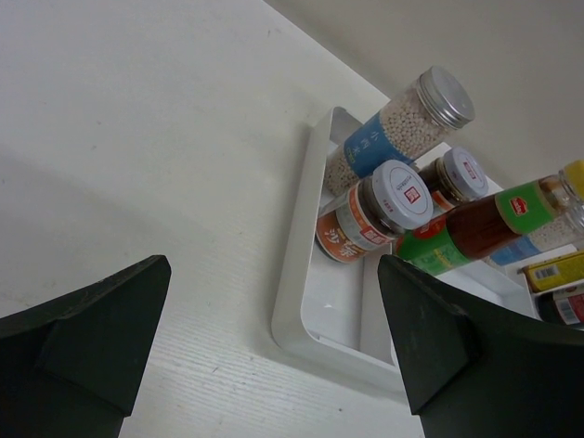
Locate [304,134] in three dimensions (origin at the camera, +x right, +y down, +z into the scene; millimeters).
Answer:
(15, -98, 421)

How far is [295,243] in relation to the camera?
1.022ft

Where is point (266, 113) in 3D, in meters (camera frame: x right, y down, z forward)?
(-0.028, -0.116, 0.398)

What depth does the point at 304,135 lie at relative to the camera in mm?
418

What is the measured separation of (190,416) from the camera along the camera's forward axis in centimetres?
22.2

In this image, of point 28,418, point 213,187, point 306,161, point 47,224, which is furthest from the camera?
point 306,161

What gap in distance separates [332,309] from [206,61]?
28.4 centimetres

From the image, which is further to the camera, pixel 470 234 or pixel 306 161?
pixel 306 161

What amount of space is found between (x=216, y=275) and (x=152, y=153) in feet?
0.37

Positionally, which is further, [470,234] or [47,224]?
[470,234]

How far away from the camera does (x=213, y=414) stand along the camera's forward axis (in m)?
0.23

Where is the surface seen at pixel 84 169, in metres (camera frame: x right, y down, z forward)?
(-0.148, -0.036, 0.255)

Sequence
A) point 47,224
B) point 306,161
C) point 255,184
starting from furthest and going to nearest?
point 306,161, point 255,184, point 47,224

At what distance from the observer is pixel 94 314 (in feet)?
0.30

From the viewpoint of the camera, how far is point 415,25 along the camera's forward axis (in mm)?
532

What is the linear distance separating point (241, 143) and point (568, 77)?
521 millimetres

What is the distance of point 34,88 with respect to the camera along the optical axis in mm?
260

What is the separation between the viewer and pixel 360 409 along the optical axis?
295mm

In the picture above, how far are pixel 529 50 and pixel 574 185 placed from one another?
36.8 centimetres

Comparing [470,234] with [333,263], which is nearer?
[470,234]

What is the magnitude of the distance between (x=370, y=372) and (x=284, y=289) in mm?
95

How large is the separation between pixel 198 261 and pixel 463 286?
35.2cm

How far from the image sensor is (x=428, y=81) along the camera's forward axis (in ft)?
0.97
